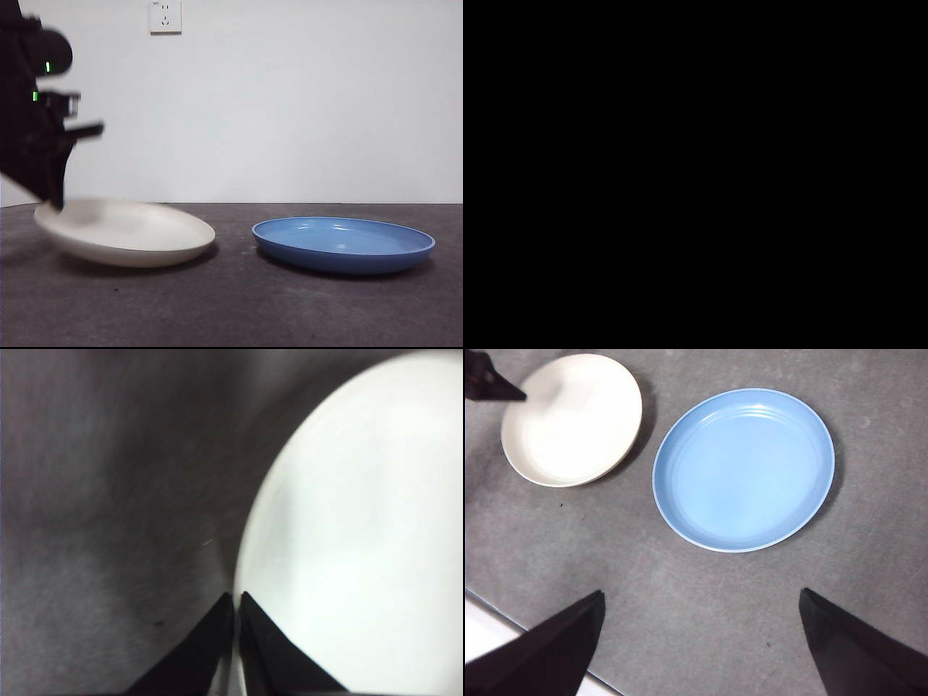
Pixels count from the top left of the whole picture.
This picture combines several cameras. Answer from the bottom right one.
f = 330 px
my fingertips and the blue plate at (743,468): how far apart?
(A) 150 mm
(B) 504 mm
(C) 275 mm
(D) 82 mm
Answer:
(C) 275 mm
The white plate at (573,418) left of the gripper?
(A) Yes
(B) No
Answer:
(A) Yes
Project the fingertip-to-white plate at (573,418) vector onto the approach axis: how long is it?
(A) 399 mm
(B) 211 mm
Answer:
(A) 399 mm
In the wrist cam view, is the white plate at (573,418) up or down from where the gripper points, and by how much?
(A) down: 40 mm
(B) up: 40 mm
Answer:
(B) up: 40 mm
